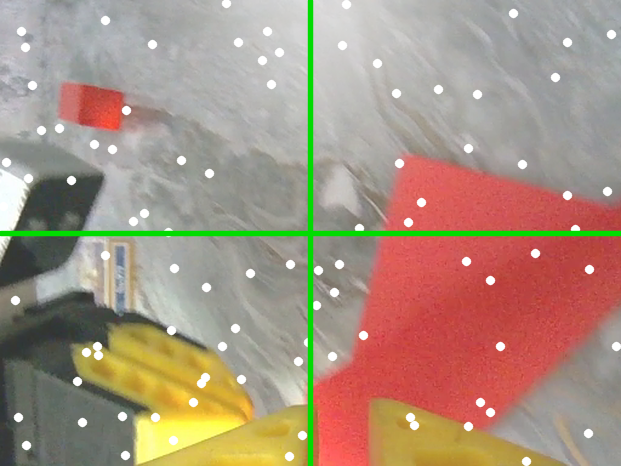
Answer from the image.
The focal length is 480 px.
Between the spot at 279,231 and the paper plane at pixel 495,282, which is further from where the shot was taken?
the spot at 279,231
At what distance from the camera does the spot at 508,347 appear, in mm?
approx. 127 mm
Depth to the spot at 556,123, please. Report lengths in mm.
approx. 120 mm
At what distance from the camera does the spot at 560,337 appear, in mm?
approx. 117 mm
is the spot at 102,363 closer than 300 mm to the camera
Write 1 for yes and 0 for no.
1
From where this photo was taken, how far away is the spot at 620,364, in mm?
approx. 107 mm
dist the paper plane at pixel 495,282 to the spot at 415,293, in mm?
approx. 30 mm
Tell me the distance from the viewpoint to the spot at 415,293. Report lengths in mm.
approx. 154 mm
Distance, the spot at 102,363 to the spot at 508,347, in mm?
approx. 130 mm
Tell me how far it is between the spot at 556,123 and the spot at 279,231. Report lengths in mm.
approx. 125 mm
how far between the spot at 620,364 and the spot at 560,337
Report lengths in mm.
approx. 14 mm
